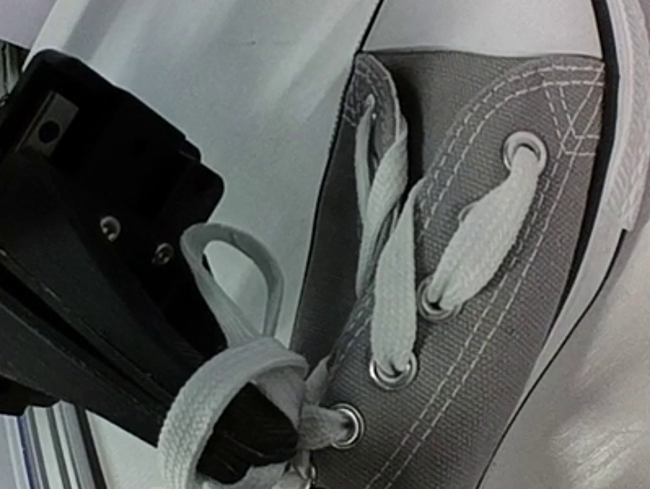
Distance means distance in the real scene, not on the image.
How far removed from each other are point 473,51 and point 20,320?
0.380ft

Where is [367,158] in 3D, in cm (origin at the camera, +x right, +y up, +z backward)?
(1.0, 2.0, -13.4)

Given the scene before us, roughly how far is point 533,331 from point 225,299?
7.7 centimetres

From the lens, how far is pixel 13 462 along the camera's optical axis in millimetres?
318

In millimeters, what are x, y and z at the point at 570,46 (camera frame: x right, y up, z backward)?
(52, 40, -104)

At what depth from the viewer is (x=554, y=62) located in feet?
0.35

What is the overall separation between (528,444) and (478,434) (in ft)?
0.14

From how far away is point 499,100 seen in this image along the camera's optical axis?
0.11 meters

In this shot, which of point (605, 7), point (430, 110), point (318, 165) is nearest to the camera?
point (605, 7)

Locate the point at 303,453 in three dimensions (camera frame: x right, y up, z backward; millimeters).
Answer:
(-4, -44, -114)

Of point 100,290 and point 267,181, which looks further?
point 267,181

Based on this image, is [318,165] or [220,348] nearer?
[220,348]

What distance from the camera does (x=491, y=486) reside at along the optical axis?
0.14 m

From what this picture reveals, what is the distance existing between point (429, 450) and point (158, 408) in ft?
0.17

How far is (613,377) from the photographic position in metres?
0.13

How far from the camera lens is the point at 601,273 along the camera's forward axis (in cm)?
12.8

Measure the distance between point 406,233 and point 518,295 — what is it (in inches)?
1.00

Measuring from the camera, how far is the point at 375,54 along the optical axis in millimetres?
141

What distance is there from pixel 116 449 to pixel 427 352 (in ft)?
0.72

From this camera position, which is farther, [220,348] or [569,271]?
[220,348]

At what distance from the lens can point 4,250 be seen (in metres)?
0.11

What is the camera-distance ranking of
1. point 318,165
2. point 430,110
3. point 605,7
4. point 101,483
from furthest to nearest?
point 101,483
point 318,165
point 430,110
point 605,7

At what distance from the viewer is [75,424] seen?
288 millimetres
